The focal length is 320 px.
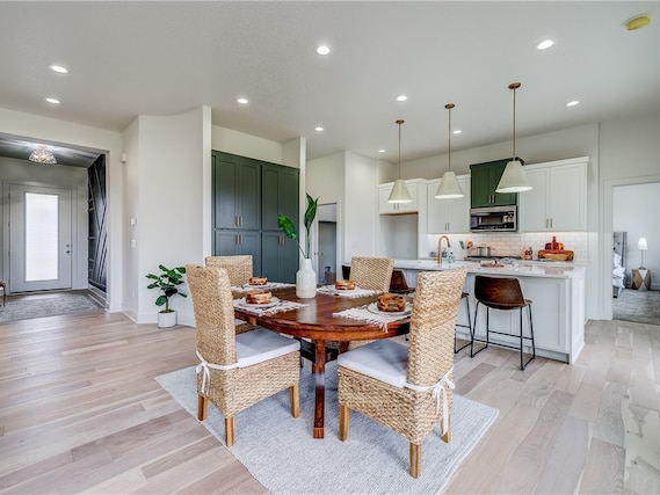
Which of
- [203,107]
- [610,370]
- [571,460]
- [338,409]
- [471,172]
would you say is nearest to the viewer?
[571,460]

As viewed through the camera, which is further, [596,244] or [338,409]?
[596,244]

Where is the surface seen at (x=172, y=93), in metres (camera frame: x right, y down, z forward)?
(-1.80, -1.76, 3.71)

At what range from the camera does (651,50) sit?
2792mm

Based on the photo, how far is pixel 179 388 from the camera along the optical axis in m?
2.50

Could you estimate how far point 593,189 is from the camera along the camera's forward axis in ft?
15.2

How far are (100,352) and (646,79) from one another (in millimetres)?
6246

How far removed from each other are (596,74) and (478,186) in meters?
2.22

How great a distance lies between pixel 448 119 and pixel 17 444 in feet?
16.9

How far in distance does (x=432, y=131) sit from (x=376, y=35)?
2625mm

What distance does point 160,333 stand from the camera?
4.03m

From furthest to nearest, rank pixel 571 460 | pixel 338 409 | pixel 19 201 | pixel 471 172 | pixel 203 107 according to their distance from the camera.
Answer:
pixel 19 201
pixel 471 172
pixel 203 107
pixel 338 409
pixel 571 460

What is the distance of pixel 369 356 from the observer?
6.10 feet

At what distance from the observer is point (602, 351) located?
10.9 ft

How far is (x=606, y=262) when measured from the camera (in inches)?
180

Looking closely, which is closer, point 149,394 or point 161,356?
point 149,394

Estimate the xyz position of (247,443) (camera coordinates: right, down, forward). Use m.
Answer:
(-0.47, 1.11, 1.85)

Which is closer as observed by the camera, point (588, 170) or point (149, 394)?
point (149, 394)

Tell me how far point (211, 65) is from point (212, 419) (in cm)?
304

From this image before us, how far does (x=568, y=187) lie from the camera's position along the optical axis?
4.54 metres

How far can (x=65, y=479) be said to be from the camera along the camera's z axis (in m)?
1.58

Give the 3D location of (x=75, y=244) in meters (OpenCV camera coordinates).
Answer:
(-5.81, -0.08, 7.47)

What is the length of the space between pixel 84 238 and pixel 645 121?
10545 millimetres
